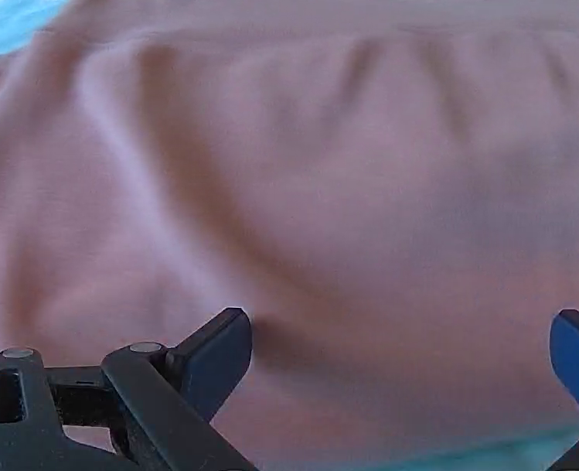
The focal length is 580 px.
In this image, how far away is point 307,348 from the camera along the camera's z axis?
171 mm

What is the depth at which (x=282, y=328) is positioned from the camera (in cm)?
17.6

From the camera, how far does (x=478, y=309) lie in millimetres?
177

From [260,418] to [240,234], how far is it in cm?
6.5

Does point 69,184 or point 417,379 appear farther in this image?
point 69,184

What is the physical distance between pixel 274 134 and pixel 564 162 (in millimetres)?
121

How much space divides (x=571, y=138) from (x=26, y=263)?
22.6cm

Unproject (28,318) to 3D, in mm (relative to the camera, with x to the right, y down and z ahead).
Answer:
(-89, 29, 180)

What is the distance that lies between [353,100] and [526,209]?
0.088 m

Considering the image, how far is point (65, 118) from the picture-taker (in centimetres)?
24.8

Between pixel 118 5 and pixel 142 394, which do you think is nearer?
pixel 142 394

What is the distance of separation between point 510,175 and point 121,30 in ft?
0.701

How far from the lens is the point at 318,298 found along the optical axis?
0.182 metres

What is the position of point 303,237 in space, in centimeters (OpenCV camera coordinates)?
(0.5, 0.1, 19.9)

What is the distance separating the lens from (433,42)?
26.3 centimetres

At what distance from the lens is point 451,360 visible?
0.544ft

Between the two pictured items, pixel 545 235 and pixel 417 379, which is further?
pixel 545 235

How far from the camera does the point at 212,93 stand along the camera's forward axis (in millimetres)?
253

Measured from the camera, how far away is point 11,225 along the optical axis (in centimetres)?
20.7

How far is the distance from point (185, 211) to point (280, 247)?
1.41 inches

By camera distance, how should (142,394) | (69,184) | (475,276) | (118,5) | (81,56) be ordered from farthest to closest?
(118,5)
(81,56)
(69,184)
(475,276)
(142,394)

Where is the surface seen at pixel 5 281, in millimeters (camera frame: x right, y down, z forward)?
(-102, 18, 189)

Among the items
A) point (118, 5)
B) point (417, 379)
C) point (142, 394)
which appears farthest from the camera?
point (118, 5)
